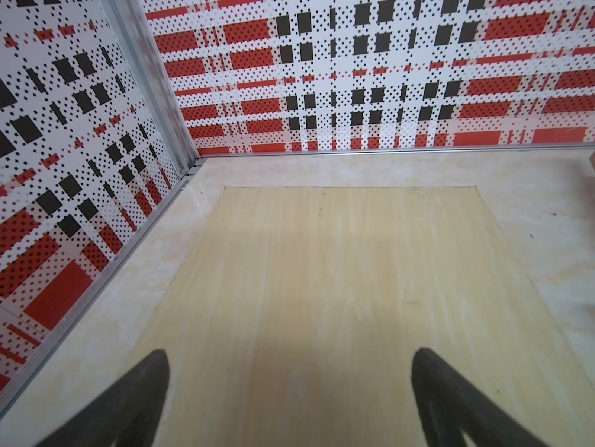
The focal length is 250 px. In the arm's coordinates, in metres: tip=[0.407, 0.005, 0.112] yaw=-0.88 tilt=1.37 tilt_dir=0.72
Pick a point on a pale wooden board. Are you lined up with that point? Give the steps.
Pale wooden board: pixel (324, 280)
Going straight down, the gripper lands at: (308, 437)
Offset right in the image ≈ 0.021 m
Offset up in the image ≈ 0.109 m
Image right, in the arm's axes = (cos(yaw), sin(yaw)) = (cos(-0.88), sin(-0.88)) = (0.637, -0.771)
Image up, in the arm's axes = (-sin(yaw), cos(yaw)) = (0.771, 0.637)
Move = offset right · image right + offset up · image up = 0.021 · (0.637, -0.771) + 0.109 · (0.771, 0.637) = (0.097, 0.053) m
Target = tip + move = (0.407, 0.005) + (0.097, 0.053) = (0.504, 0.058) m
Length of the move = √(0.097² + 0.053²) = 0.111 m
Lined up (within 0.02 m)? 0.111 ≥ 0.02, so no
